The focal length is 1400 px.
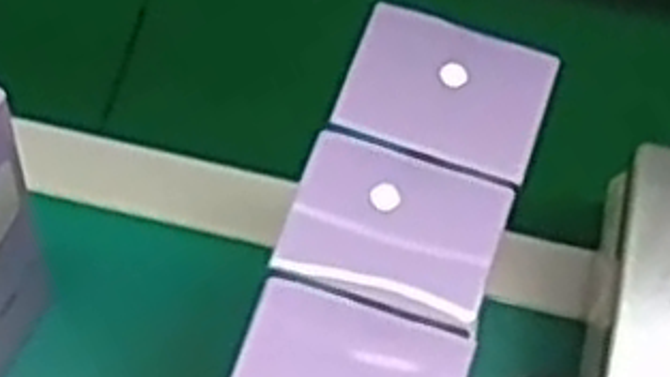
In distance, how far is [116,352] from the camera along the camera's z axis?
2.262 ft

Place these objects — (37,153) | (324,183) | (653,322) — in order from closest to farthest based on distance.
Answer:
1. (324,183)
2. (653,322)
3. (37,153)

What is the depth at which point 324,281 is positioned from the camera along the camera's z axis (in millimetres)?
524

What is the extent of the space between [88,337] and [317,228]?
19.6 cm

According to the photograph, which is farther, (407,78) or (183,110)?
(183,110)

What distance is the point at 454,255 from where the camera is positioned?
547mm

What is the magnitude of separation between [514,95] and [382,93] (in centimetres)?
5.4

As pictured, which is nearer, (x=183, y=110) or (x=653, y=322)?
(x=653, y=322)

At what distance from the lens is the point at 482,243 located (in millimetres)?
545

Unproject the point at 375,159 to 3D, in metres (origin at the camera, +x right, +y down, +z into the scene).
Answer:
(0.016, -0.011, 0.545)

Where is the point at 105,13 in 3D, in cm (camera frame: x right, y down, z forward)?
(-13.6, -10.4, 82.6)

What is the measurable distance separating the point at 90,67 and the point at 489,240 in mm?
347

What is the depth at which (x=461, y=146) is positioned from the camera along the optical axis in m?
0.55

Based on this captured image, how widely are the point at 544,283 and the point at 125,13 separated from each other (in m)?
0.29

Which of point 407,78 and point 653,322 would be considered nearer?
point 407,78

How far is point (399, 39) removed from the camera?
569 millimetres

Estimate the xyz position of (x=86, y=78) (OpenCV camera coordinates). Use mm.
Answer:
(-144, -64, 808)

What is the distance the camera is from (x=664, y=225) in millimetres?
642

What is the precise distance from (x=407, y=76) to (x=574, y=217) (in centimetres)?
30.5

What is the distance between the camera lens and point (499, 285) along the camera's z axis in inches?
28.82

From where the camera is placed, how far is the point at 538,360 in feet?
2.31

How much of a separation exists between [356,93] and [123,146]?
228 mm

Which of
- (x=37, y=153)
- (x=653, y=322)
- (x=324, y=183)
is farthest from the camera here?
(x=37, y=153)
